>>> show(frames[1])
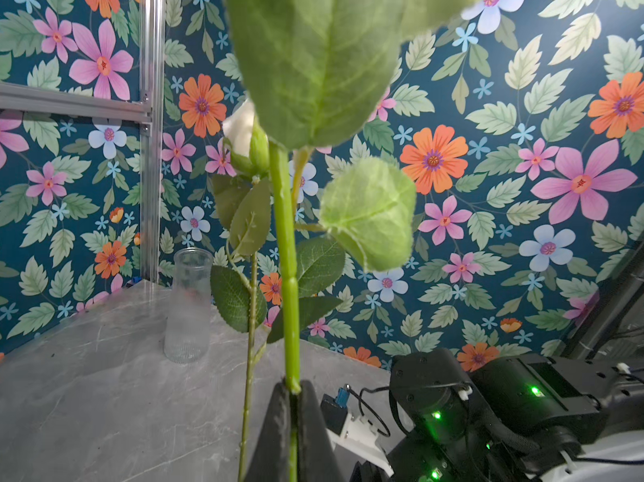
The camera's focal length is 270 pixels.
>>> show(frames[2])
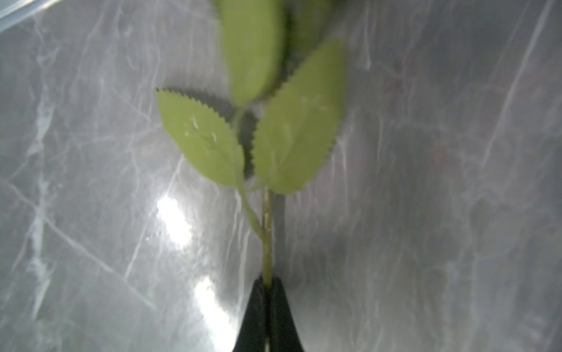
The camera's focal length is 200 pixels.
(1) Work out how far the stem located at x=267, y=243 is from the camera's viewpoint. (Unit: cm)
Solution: 8.5
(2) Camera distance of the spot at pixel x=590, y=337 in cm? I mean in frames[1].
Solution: 57.5
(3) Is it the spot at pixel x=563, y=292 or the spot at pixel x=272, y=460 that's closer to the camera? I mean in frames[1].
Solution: spot at pixel x=272, y=460
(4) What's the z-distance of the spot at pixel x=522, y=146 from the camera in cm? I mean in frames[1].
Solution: 51.8
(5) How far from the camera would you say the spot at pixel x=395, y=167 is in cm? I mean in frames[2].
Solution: 8.4
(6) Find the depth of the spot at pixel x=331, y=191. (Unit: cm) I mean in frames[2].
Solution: 8.6
